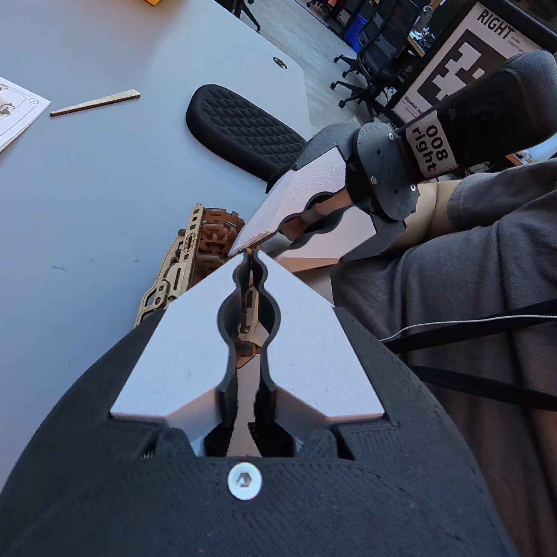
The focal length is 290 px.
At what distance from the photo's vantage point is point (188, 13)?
0.471m

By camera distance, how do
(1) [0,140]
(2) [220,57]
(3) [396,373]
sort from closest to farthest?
1. (3) [396,373]
2. (1) [0,140]
3. (2) [220,57]

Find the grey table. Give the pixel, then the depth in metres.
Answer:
(22, 270), 0.157 metres

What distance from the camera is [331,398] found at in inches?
2.71

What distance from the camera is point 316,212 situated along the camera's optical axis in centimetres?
22.7

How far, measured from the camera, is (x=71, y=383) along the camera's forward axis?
0.480 ft

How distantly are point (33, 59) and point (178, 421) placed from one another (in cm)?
34.8

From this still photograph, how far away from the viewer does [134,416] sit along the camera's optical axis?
2.43 inches

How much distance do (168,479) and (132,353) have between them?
3.8 cm

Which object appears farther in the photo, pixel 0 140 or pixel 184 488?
pixel 0 140

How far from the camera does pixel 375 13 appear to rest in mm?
3490

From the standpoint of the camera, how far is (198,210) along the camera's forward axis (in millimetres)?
170

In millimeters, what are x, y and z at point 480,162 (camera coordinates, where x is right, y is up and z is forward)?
(120, 70, 187)

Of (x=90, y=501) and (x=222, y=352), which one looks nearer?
(x=90, y=501)

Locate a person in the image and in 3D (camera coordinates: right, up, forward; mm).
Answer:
[486, 289], at (185, -11, 280)

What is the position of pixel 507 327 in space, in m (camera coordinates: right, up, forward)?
(0.179, -0.040, 0.248)

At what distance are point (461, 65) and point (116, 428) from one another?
3.444ft

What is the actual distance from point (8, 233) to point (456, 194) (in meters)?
0.446

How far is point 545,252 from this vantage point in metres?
0.262
